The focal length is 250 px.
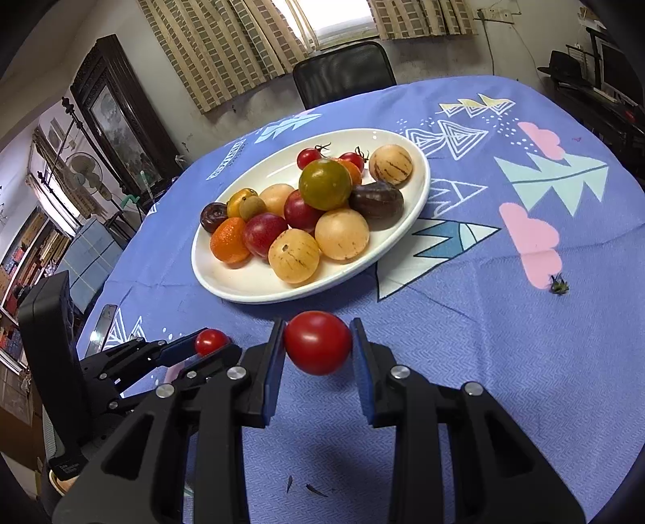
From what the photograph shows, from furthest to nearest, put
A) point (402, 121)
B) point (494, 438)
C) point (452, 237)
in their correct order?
1. point (402, 121)
2. point (452, 237)
3. point (494, 438)

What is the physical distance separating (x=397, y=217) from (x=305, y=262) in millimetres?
84

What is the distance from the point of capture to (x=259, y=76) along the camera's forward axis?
940 millimetres

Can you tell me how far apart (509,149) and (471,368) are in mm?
250

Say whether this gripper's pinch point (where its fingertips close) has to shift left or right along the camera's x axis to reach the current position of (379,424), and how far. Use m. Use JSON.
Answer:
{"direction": "right", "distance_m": 0.018}

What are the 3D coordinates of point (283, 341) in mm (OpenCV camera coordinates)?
(-17, 36, 109)

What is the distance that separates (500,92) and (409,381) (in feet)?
1.583

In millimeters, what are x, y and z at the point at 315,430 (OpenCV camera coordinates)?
(-3, 100, 124)

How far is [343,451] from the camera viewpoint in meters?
0.110

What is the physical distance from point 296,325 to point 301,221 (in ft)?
0.357

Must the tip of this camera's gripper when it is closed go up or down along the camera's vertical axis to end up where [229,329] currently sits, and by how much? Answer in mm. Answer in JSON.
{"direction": "down", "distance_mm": 20}

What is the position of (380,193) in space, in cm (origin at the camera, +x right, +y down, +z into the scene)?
(4.6, -5.3, 17.9)

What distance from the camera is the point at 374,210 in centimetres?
18.0

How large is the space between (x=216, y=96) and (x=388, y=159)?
1365 millimetres

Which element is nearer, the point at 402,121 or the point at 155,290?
the point at 155,290

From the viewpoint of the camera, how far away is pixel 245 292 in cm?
19.4

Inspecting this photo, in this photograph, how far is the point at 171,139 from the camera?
1337 mm

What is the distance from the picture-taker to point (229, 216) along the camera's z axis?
10.09 inches

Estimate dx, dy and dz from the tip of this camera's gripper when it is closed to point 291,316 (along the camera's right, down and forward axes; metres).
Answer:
(-0.022, 0.003, 0.053)

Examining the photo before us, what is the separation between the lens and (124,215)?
1.905 meters

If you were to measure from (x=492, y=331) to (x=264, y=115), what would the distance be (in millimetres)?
1475

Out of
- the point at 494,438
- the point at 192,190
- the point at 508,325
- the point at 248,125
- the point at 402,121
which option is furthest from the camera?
the point at 248,125

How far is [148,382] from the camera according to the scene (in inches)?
7.72

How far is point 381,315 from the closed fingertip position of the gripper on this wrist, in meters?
0.049

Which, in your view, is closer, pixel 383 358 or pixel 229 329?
pixel 383 358

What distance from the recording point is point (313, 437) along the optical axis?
121 millimetres
